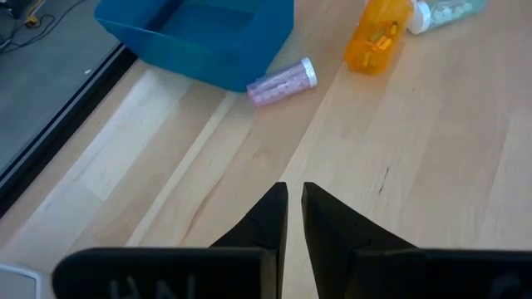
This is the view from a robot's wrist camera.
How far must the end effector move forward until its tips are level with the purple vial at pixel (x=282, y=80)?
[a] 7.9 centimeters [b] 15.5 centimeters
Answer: [b]
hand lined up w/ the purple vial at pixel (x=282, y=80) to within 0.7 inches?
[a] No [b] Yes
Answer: [a]
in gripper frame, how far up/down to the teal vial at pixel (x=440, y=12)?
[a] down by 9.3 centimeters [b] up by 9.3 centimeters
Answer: [b]
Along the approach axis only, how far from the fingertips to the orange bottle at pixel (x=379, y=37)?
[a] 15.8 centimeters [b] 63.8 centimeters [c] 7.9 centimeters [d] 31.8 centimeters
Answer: [a]
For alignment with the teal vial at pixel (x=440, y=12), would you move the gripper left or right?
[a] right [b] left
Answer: [a]
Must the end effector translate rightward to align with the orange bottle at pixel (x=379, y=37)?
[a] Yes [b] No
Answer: [a]
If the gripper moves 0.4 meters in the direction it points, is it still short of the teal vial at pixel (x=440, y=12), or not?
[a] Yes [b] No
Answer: [b]
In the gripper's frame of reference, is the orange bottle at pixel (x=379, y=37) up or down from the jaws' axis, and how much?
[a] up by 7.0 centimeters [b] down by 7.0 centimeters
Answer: [a]
